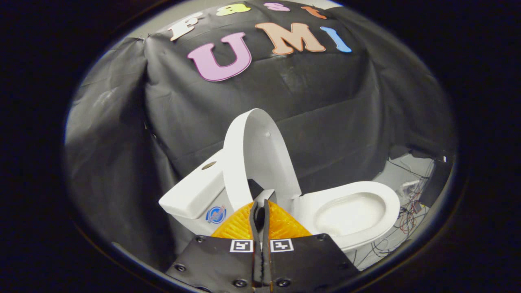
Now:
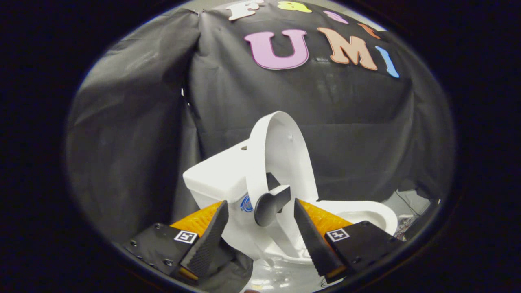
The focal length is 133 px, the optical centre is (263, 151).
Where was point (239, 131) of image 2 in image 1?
[207, 149]
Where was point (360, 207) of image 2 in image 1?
[349, 191]
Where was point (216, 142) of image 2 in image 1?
[189, 165]
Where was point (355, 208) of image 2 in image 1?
[343, 194]
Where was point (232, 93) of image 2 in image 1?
[189, 114]
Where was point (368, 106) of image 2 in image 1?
[326, 88]
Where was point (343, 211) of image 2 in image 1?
[331, 199]
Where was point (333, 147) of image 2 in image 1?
[302, 138]
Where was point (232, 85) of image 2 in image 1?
[187, 106]
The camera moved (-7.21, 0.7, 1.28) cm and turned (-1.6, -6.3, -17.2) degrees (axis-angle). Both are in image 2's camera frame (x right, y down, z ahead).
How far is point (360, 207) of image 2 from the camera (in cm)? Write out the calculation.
Match in image 1: (349, 191)
Lens distortion: too large to triangulate
Depth by eye ≈ 39.8 cm
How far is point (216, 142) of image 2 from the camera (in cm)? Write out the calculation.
Match in image 1: (189, 165)
Lens distortion: too large to triangulate
Depth by eye ≈ 66.8 cm
